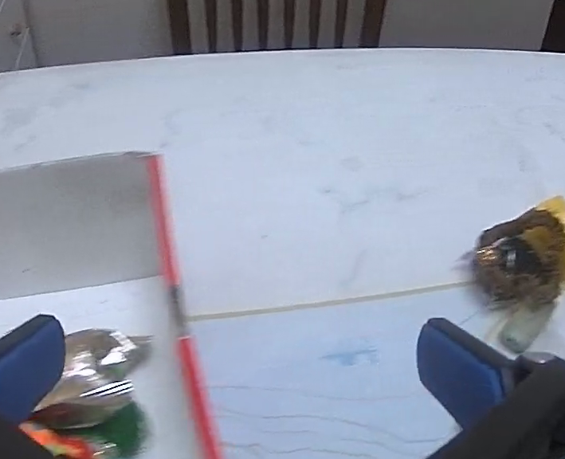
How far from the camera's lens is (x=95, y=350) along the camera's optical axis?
303 millimetres

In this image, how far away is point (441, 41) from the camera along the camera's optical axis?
1.37m

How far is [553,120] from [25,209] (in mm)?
480

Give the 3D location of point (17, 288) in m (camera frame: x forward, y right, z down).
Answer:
(0.365, -0.174, 0.041)

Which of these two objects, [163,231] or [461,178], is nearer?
[163,231]

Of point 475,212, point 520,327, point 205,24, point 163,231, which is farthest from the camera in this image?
point 205,24

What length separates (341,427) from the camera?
1.082 ft

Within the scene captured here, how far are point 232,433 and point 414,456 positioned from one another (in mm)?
105

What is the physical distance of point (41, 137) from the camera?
0.49 m

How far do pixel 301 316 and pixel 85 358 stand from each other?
145 millimetres

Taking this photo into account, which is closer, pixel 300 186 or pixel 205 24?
pixel 300 186

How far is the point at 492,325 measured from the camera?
37.9 centimetres

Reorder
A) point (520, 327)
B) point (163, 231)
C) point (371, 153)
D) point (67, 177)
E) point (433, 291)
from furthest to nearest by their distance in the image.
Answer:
point (371, 153), point (433, 291), point (520, 327), point (67, 177), point (163, 231)

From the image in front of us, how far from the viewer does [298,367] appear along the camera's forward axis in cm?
35.6

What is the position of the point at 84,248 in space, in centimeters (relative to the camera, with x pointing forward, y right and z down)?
(35.6, -12.2, 1.3)

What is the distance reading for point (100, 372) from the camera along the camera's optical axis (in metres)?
0.29

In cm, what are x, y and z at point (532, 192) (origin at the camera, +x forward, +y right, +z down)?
(46.8, 21.0, -2.8)

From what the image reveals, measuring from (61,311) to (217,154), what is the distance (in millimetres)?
186

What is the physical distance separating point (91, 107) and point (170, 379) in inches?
11.29

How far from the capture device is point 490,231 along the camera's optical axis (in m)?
0.39

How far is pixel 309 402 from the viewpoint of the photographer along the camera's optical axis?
1.115ft

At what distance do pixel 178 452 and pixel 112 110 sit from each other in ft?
1.06

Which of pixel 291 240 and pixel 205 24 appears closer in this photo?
pixel 291 240
